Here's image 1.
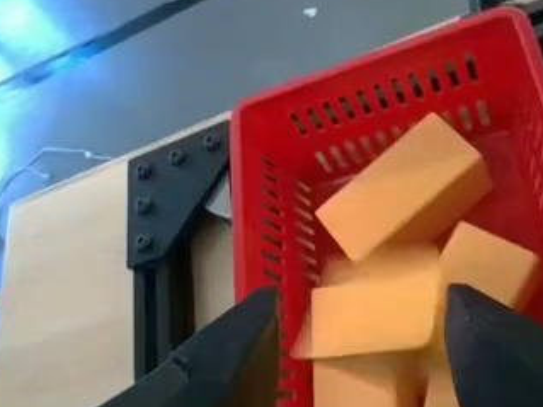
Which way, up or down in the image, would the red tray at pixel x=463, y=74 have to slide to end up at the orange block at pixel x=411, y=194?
Down
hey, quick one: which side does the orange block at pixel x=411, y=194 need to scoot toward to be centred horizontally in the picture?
Left
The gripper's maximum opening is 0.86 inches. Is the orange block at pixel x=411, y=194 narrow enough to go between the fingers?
Nope
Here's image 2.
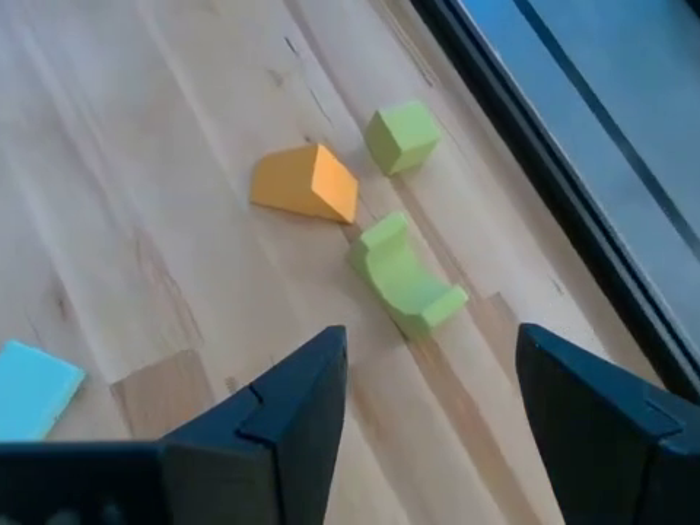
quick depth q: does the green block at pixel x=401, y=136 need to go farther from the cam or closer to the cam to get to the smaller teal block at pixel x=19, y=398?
Closer
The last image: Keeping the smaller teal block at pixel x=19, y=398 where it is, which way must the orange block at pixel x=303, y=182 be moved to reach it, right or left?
Left
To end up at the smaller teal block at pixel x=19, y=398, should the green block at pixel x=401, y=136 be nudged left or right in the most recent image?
Left
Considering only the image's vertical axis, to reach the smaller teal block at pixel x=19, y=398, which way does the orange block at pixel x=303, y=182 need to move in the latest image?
Down
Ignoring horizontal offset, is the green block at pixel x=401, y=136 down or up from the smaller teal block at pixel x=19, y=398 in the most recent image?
Up
